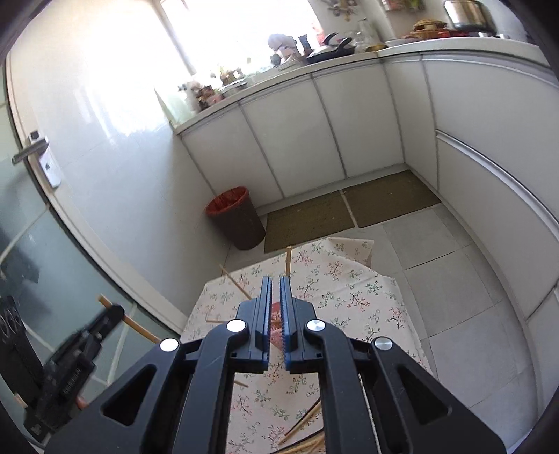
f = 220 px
depth from camera for the spot at 283,205 1.40 metres
Pick the nearer of the spot at 375,330 and the spot at 320,257. The spot at 375,330
How far is the spot at 392,92 from where the picture was taken? 0.86 metres
Find the depth of the spot at 297,174. 1.24 metres
0.7 metres — is the spot at 262,190 closer than that to the camera? Answer yes or no. No
Give the depth of the spot at 326,176 relative to the camera. 1.24 metres
